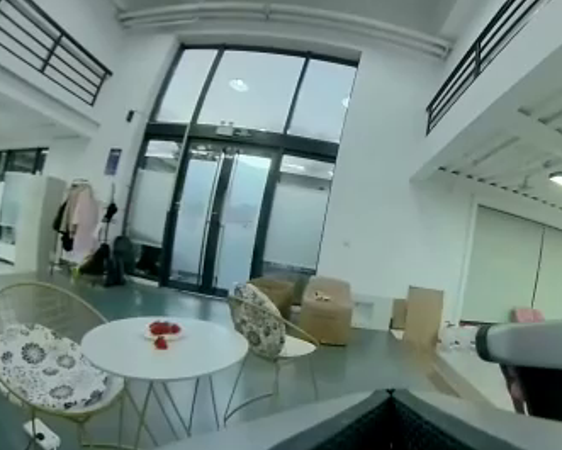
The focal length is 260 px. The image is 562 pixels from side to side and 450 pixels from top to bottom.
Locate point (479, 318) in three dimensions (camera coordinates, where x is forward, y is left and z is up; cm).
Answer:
(319.9, -321.8, -154.4)

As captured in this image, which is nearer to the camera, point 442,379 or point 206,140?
point 442,379

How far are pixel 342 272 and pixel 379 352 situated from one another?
1.411m

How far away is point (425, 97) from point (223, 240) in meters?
4.096

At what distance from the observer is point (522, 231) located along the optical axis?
10.554ft

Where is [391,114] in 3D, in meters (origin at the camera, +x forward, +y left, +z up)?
(3.846, -1.659, 1.870)

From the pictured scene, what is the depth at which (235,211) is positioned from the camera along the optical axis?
14.379ft

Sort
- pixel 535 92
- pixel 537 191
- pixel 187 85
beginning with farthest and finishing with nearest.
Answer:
pixel 187 85, pixel 537 191, pixel 535 92

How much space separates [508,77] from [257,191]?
12.026ft

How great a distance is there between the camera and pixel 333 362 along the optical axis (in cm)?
222.6

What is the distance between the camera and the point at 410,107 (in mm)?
3789

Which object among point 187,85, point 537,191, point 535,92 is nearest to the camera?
point 535,92

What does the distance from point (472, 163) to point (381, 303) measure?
249.0 centimetres

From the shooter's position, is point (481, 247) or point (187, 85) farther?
point (187, 85)

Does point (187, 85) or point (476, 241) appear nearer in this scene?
point (476, 241)

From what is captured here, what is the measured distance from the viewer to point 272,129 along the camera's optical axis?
4403 mm

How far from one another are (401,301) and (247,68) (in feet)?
15.912

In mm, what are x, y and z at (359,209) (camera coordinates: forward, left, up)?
(3795, -1149, 251)

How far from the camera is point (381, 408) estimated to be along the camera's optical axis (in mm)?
79

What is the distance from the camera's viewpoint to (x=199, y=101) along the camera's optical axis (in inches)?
186.22

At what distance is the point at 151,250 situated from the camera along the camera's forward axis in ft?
15.180

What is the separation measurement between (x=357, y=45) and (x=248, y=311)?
474.5 cm

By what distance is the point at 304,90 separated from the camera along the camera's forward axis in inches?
173.99
